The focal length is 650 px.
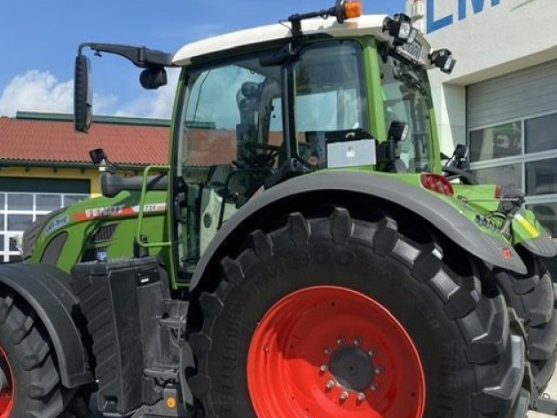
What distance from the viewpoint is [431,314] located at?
270 centimetres

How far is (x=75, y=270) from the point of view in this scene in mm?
3635

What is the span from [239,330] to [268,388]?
337 mm

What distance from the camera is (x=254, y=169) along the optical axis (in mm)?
3723

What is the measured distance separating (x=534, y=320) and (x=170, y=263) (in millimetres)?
2216

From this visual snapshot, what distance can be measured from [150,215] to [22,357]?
45.0 inches

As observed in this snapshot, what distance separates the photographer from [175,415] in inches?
137

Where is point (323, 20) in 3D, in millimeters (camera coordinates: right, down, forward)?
(234, -986, 3442)

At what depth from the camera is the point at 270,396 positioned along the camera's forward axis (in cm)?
316

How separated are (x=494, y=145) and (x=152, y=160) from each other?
485 inches

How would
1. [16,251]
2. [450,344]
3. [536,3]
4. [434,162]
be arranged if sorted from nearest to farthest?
1. [450,344]
2. [434,162]
3. [536,3]
4. [16,251]

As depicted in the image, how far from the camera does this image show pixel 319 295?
300 cm

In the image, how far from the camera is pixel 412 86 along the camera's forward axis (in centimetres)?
416

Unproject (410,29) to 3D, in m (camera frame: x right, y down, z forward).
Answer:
(0.67, -0.92, 3.37)

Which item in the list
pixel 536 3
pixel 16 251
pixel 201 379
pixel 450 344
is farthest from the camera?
pixel 16 251

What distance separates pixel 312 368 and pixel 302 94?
1.46 m

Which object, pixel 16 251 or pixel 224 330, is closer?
pixel 224 330

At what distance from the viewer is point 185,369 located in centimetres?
330

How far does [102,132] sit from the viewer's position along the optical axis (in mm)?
22591

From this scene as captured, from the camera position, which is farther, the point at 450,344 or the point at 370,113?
the point at 370,113

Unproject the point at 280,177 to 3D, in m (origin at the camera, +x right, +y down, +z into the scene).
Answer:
(0.01, -0.17, 3.47)

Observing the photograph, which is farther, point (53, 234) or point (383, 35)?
point (53, 234)

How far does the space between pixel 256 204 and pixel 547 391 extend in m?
4.31
